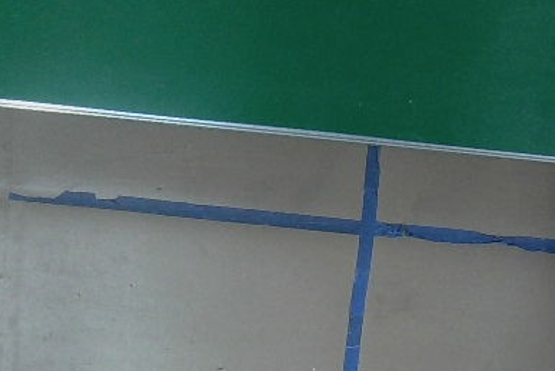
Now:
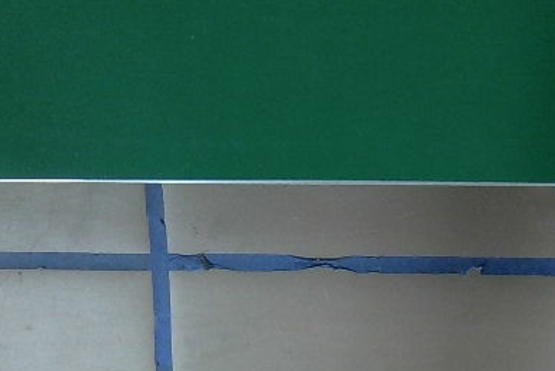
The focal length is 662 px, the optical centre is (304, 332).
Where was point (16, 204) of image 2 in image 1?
[257, 170]
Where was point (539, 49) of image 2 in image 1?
out of view
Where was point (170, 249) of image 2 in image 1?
[378, 218]
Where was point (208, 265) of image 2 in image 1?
[407, 234]
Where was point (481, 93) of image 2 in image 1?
out of view
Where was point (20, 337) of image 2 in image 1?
[237, 282]
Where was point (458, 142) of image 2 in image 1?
out of view
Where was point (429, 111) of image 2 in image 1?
out of view
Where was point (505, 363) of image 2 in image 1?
out of view
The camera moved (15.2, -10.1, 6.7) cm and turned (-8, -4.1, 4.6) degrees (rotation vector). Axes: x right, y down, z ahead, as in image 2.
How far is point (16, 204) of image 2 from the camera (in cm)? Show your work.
Same point in image 1: (257, 170)
Lens distortion: small
Corrected for the turn = (257, 170) rotated by (8, 4.1, -4.6) degrees = (286, 71)
Parallax in x = 286 − 16 = 270 px
Pixels from centre = 286 − 304 = -18 px
Depth = (focal length × move right − pixels from centre × move ahead) / parallax = (662 × 15.2 − (-18) × 6.7) / 270 = (10062.4 − (-120.6)) / 270 = 10183 / 270 = 37.7 cm
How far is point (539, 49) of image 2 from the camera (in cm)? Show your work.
Same point in image 1: out of view, so can't triangulate
Depth by eye ≈ 27.4 cm
